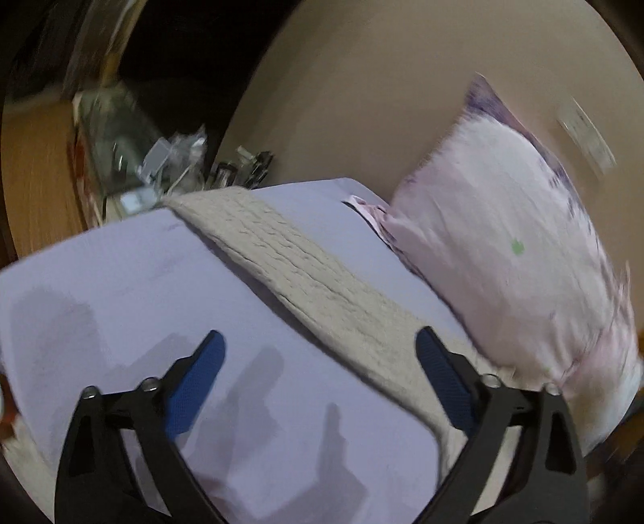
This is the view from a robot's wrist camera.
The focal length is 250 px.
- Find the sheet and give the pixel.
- x=121, y=274
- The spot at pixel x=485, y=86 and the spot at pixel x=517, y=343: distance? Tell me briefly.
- approx 449 mm
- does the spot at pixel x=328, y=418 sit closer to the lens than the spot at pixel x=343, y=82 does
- Yes
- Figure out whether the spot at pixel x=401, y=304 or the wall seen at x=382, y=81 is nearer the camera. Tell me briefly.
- The spot at pixel x=401, y=304 is closer to the camera.
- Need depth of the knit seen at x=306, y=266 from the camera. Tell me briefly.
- Estimated at 223 mm.
